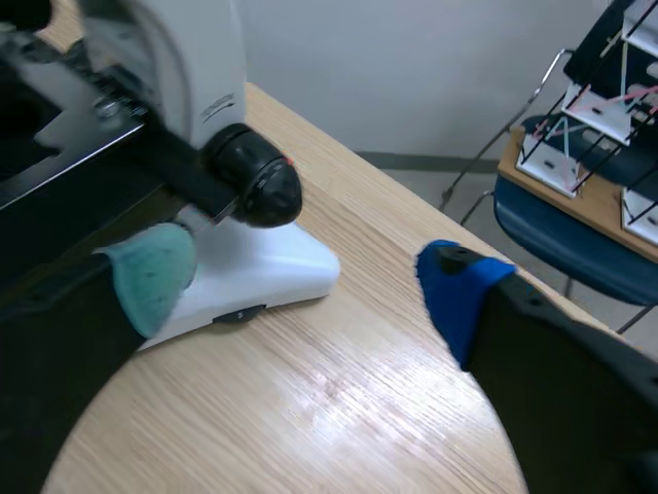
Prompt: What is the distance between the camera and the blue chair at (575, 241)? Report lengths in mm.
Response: Looks like 1050 mm.

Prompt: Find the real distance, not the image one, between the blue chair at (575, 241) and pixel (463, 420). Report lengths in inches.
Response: Approximately 35.0 in.

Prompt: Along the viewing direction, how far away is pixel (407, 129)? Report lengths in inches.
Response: It's 61.7 in away.

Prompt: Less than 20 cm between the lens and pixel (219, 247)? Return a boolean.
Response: False

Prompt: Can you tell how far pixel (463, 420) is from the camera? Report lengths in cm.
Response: Roughly 34.7 cm.

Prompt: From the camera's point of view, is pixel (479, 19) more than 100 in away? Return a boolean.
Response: False

